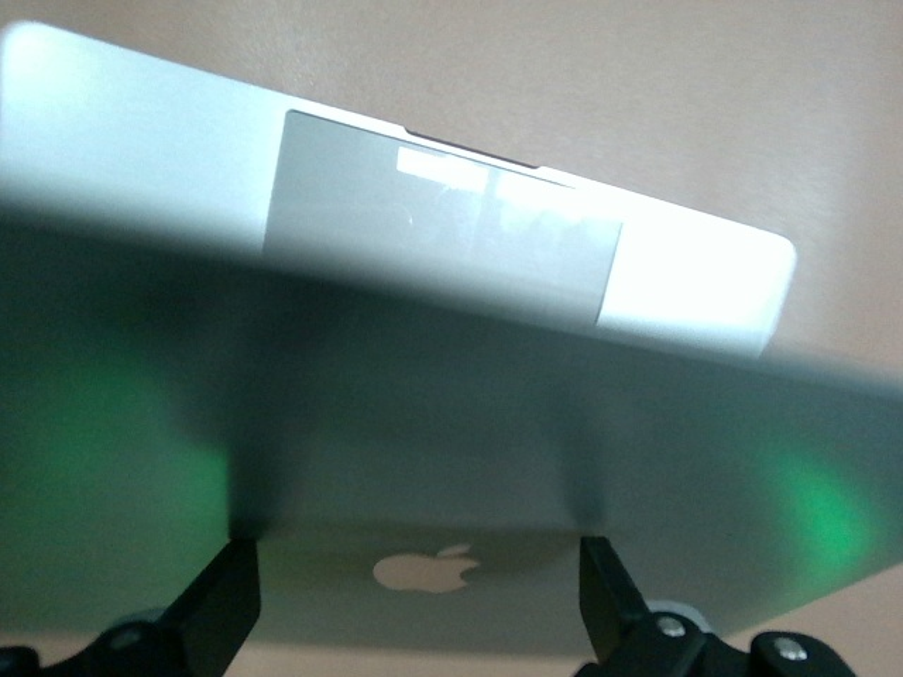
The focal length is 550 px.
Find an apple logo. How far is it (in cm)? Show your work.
Location: (419, 569)
Endpoints: (375, 580), (478, 565)
Apparent size = √((478 − 375)² + (580 − 565)²) = 104 px
True size ≈ 3.3 cm
Depth = focal length × true size / apparent size = 550 × 3.3 / 104 = 17.5 cm
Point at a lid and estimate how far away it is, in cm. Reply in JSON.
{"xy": [452, 423], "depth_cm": 10.6}
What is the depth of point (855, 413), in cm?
10.7
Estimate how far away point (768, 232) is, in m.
0.24
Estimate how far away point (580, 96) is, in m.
0.21
